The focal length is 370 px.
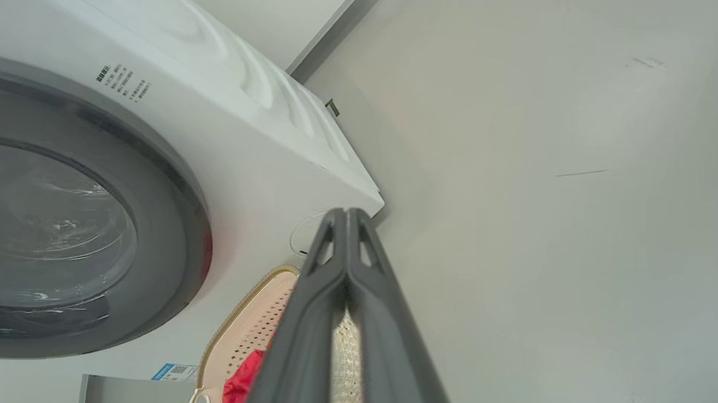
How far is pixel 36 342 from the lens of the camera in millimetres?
473

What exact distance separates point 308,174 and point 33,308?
437mm

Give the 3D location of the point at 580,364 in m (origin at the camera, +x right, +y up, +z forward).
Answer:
(0.226, -0.167, 0.394)

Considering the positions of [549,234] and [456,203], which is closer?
[549,234]

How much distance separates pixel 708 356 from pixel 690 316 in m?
0.036

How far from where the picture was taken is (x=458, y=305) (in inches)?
20.00

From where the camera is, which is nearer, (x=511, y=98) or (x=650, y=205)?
(x=650, y=205)

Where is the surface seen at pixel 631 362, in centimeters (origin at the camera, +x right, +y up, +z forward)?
(25.9, -15.3, 36.7)

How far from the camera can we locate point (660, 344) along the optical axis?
358 mm

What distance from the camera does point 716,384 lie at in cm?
32.2

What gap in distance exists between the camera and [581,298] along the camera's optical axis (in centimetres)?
41.8

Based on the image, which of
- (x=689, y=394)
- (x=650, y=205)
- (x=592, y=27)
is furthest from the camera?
(x=592, y=27)

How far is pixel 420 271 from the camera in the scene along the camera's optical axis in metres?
0.573

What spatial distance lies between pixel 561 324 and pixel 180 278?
475 millimetres

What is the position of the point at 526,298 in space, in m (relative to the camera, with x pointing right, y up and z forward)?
(0.198, -0.115, 0.457)

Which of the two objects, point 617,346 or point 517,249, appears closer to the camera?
point 617,346

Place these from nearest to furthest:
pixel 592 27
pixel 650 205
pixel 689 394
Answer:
pixel 689 394 → pixel 650 205 → pixel 592 27

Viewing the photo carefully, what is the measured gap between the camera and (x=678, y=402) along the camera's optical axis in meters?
0.333

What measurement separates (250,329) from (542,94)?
1.921ft

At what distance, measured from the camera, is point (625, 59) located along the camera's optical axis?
50.1 centimetres

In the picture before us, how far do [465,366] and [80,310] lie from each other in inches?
21.15

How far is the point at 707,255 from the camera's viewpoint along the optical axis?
1.191 ft

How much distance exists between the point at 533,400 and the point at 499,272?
0.147 m
